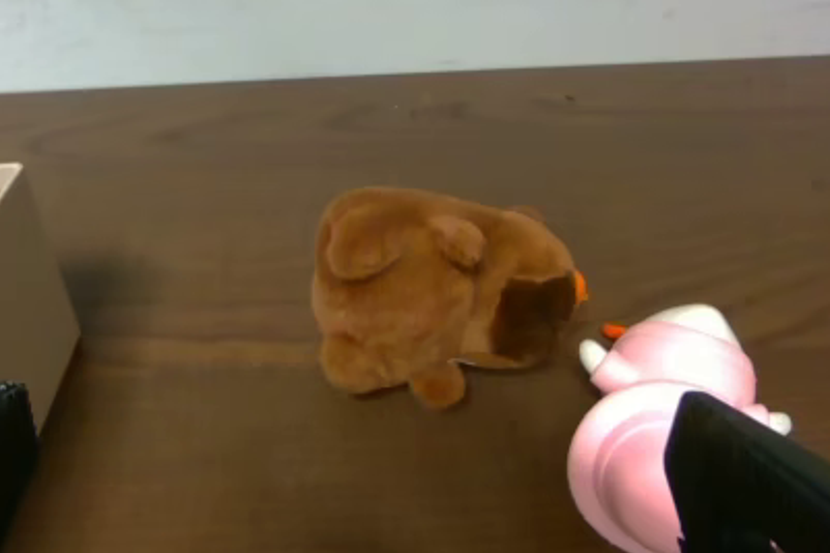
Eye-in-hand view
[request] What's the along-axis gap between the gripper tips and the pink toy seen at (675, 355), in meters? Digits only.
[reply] 0.136
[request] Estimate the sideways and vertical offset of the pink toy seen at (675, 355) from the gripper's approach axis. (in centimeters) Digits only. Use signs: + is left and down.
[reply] (-12.7, 9.1)
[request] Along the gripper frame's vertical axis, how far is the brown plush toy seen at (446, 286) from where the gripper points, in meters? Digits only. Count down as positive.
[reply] 0.077
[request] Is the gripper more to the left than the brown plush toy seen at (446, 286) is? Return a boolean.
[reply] true
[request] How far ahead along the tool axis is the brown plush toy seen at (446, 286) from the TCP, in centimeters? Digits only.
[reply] 16.2
